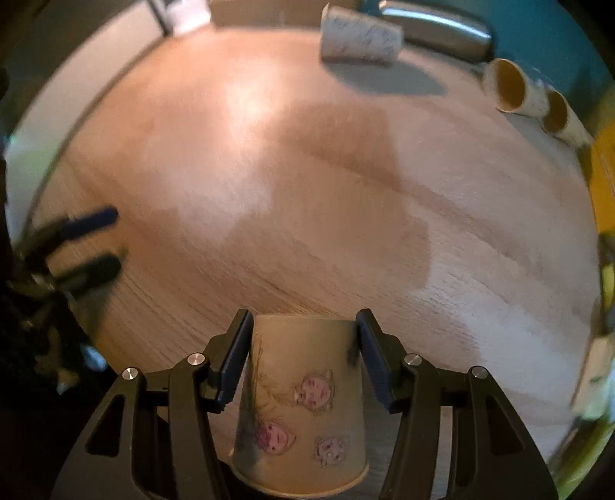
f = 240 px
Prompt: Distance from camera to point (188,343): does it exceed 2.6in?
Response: yep

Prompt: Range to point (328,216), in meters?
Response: Its depth is about 0.156m.

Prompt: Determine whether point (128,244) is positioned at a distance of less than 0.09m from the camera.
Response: nope

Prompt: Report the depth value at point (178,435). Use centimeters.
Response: 4.3cm.

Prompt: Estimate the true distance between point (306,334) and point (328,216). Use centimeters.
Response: Looks like 8.5cm.

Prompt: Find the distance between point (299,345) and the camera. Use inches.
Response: Point (299,345) sits about 3.6in away.

